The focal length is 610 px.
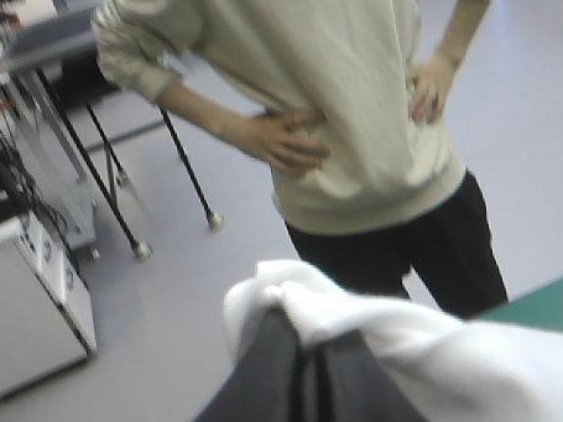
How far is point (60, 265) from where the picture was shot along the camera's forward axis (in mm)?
2573

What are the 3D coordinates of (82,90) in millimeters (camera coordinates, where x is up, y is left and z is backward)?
(519, 855, -2669)

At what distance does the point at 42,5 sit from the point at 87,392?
2.705m

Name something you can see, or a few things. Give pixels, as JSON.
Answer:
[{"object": "T-shirt", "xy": [496, 417]}]

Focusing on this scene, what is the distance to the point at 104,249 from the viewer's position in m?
3.297

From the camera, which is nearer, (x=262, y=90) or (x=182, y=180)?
(x=262, y=90)

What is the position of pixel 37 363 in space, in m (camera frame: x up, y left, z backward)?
(-0.569, 0.909, -2.372)

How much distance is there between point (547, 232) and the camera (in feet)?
7.726

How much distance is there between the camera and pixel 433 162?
3.412 ft

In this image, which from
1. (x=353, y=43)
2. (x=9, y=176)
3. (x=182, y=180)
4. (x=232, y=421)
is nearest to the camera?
(x=232, y=421)

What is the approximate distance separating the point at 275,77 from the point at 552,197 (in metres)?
1.949

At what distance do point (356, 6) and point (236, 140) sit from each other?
0.293 meters

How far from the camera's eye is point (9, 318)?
2.255 meters

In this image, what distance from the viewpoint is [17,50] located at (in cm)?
252.7

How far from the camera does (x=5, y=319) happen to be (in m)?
2.253

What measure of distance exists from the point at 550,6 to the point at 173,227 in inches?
129.26

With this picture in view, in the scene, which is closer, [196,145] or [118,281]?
[118,281]

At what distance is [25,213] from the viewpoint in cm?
236.0
